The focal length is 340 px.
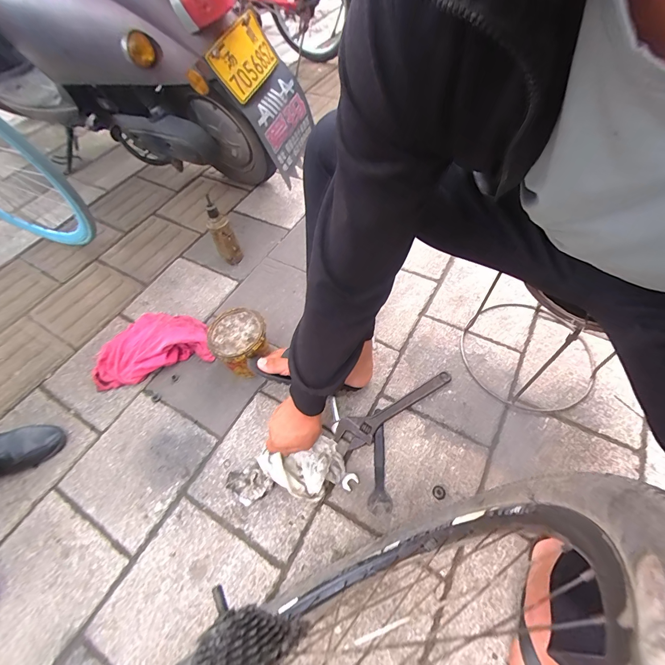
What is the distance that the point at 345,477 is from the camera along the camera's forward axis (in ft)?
2.186

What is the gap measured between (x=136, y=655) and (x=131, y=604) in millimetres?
69

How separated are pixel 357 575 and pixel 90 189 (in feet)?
4.615

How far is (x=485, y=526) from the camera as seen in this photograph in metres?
0.388

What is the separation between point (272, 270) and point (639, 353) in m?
0.836

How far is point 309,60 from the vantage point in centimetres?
173.6

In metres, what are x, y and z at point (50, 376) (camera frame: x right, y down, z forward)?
(-0.698, 0.109, 0.835)

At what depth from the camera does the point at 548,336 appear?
0.810m

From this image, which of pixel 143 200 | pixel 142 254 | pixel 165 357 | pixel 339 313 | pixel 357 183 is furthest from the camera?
pixel 143 200

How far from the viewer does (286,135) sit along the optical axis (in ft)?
3.136

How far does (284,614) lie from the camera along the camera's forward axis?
0.514 m

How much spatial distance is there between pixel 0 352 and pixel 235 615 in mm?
963

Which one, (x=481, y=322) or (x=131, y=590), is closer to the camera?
(x=131, y=590)

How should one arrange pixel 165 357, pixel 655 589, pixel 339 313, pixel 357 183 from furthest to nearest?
pixel 165 357 > pixel 339 313 > pixel 357 183 > pixel 655 589

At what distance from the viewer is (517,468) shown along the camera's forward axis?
2.151ft

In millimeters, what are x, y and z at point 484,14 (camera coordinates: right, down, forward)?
(65, -137, 145)

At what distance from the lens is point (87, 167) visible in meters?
1.257

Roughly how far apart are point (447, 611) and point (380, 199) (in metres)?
0.642

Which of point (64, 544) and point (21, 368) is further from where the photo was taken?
point (21, 368)

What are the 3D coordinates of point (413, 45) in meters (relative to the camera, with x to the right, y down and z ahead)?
(0.044, -0.158, 0.186)

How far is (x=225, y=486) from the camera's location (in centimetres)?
67.0

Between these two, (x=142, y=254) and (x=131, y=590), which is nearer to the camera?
(x=131, y=590)

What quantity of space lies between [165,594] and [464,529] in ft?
1.721
